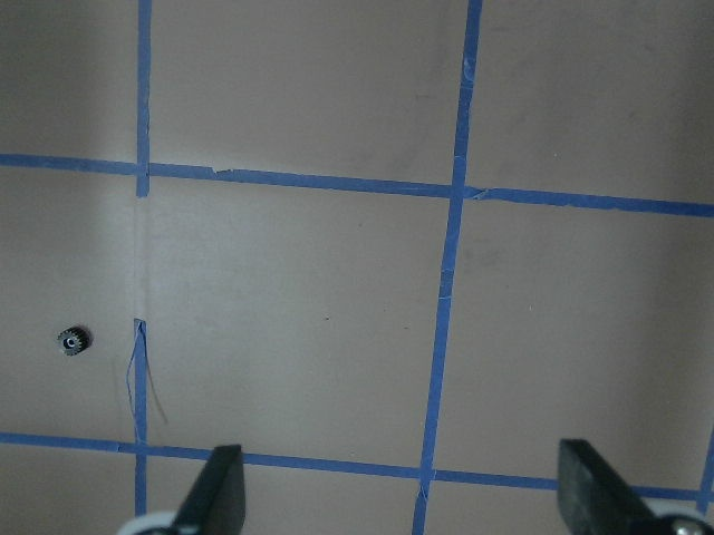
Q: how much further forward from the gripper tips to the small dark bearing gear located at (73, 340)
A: 262 millimetres.
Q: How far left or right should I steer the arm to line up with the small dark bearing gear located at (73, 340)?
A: Left by 247 millimetres.
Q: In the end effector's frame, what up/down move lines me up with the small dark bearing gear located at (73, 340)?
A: Down by 31 millimetres.
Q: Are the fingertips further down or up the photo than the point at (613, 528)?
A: Up.
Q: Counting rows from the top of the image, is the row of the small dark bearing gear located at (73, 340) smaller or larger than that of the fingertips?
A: Smaller.
